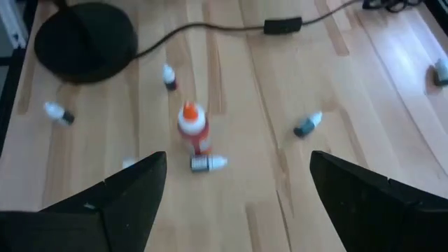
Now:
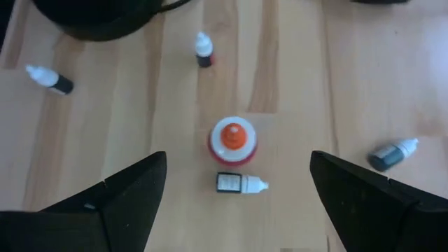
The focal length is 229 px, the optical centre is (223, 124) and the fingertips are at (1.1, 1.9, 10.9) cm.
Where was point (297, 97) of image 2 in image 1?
[239, 100]
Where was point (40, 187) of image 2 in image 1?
[54, 194]
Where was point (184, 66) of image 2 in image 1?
[157, 92]
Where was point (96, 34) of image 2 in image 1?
[89, 79]
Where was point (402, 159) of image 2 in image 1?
[313, 127]
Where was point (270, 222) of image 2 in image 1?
[233, 187]
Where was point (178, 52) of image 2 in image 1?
[151, 83]
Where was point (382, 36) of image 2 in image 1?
[289, 53]
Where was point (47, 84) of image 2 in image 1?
[57, 116]
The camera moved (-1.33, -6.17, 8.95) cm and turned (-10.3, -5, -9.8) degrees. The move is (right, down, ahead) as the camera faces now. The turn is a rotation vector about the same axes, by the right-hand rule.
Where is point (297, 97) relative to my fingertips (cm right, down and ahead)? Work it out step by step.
In image 1: (239, 100)
Lens distortion: small
Corrected for the turn = (239, 100) rotated by (10.3, 5, 9.8) degrees = (268, 62)
Shift in y = 62 − 97 = -35 px
Pixels from centre = 62 − 124 = -62 px
Depth = (focal length × move down − pixels from centre × move ahead) ÷ shift = (229 × (-6.17) − (-62) × 8.95) ÷ (-35) = (-1412.93 − (-554.9)) ÷ (-35) = -858.03 ÷ (-35) = 24.5 cm
Right of the camera = (x − centre x) × depth ÷ focal length = (297 − 223) × 24.5 ÷ 229 = 7.9 cm
Down from the camera = (y − centre y) × depth ÷ focal length = (97 − 124) × 24.5 ÷ 229 = -2.9 cm
Offset = (right, down, depth) − fingertips = (7.9, -2.9, 24.5) − (1.1, 1.9, 10.9) = (6.8, -4.8, 13.6) cm
Between the fingers? no
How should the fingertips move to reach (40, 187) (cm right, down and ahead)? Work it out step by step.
In image 1: (54, 194)
Lens distortion: small
Corrected for the turn = (54, 194) rotated by (10.3, 5, 9.8) degrees = (82, 123)
Shift in y = 123 − 187 = -64 px
Pixels from centre = 123 − 124 = -1 px
Depth = (focal length × move down − pixels from centre × move ahead) ÷ shift = (229 × (-6.17) − (-1) × 8.95) ÷ (-64) = (-1412.93 − (-8.95)) ÷ (-64) = -1403.98 ÷ (-64) = 21.9 cm
Right of the camera ≈ -17.8 cm
Down from the camera ≈ 6.1 cm
Offset = (right, down, depth) − fingertips = (-17.8, 6.1, 21.9) − (1.1, 1.9, 10.9) = (-18.9, 4.2, 11.0) cm
Between the fingers? no
